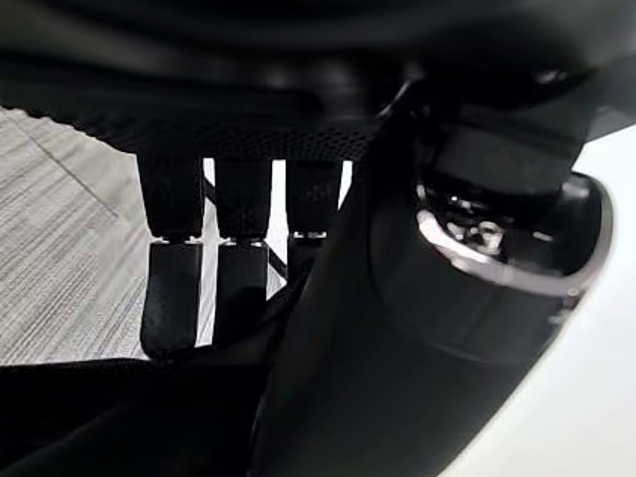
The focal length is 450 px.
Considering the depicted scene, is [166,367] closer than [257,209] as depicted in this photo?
Yes

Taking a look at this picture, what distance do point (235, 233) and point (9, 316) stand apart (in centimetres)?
66.7

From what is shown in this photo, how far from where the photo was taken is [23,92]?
0.06 meters

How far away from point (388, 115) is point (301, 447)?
0.183 ft

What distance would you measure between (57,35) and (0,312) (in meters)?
0.75

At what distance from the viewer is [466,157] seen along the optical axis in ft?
0.21

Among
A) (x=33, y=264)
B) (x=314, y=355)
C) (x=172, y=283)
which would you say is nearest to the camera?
(x=314, y=355)

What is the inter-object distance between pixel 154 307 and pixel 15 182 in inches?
31.23

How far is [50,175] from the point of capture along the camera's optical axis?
838mm

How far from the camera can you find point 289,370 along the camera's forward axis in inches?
3.02

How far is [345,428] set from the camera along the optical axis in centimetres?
7.2

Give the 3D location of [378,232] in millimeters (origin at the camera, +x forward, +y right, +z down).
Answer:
(61, 8, -1)

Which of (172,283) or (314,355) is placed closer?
(314,355)

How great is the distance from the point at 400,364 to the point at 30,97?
2.52 inches

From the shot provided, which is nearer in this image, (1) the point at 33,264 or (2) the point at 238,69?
(2) the point at 238,69

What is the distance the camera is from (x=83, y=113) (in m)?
0.07

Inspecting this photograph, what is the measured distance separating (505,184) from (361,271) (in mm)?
23

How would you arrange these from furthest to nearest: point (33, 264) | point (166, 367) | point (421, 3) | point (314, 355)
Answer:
point (33, 264) → point (166, 367) → point (314, 355) → point (421, 3)

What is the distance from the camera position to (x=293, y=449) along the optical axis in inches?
3.05

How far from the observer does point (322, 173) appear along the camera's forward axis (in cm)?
14.1

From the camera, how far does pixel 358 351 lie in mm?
67

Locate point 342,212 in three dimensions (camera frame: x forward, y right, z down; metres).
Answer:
(0.068, 0.004, -0.004)

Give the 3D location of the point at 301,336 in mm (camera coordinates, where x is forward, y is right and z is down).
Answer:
(74, -3, 16)
